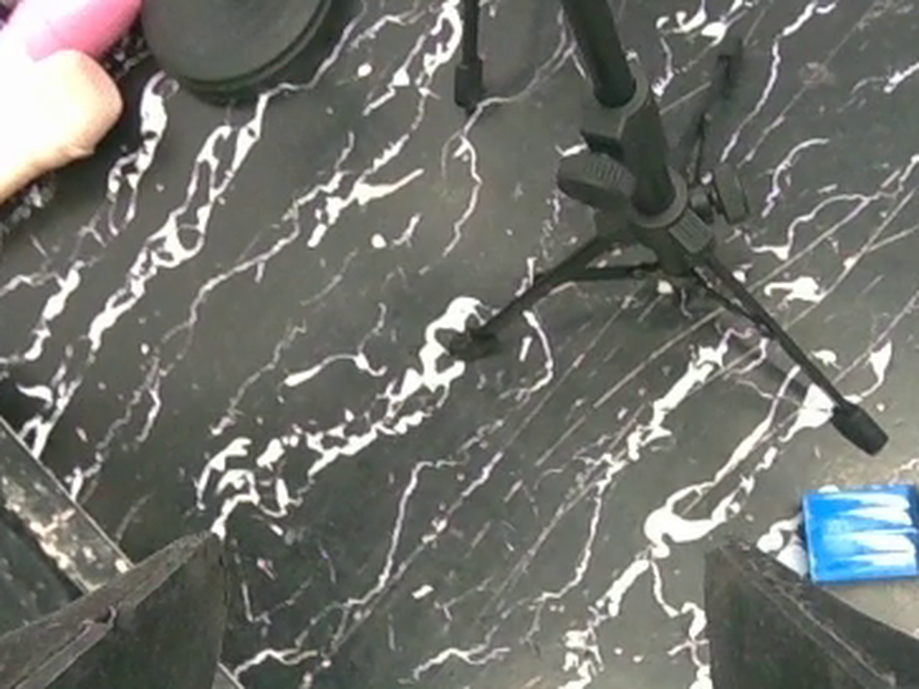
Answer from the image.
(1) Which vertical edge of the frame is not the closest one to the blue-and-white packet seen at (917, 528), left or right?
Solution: Left
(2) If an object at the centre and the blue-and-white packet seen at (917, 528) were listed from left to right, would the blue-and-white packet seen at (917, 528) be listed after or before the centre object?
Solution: After
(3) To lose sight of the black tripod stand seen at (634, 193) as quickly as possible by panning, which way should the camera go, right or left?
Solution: Left
